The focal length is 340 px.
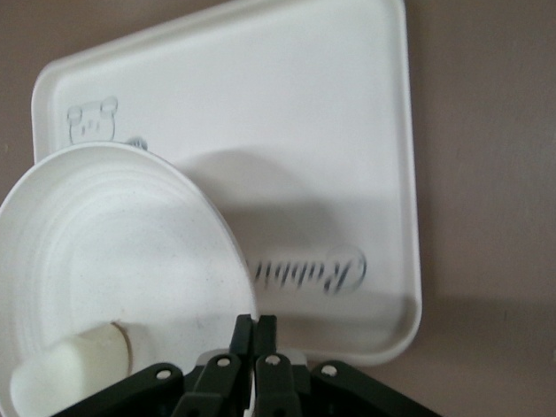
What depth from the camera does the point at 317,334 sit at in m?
0.205

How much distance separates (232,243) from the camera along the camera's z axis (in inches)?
6.21

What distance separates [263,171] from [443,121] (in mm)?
105

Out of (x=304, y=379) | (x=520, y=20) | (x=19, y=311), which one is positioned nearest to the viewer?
(x=304, y=379)

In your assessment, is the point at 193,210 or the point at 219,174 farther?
the point at 219,174

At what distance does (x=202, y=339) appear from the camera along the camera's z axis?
0.198 metres

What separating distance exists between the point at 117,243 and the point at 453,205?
199 millimetres

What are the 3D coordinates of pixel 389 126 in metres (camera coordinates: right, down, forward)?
(0.061, -0.045, 0.185)

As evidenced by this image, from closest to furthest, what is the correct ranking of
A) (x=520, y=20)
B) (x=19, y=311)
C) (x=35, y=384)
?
(x=520, y=20)
(x=35, y=384)
(x=19, y=311)

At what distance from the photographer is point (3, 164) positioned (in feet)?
1.087

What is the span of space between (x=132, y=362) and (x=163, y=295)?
5.2 cm

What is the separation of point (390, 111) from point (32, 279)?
9.61 inches

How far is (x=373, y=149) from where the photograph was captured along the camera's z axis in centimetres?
18.9

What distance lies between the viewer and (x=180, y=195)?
191mm

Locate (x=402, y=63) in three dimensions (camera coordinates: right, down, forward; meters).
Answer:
(0.067, -0.078, 0.183)

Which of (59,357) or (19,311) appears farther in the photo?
(19,311)

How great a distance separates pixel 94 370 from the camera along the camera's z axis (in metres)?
0.198

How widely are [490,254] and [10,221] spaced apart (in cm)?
26.7

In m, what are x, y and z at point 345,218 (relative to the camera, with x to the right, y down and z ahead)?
(0.039, 0.006, 0.196)

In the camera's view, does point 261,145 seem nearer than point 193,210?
No

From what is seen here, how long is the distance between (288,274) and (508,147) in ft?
0.445

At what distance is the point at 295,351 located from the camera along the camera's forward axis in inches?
5.98

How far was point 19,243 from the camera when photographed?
0.210 metres
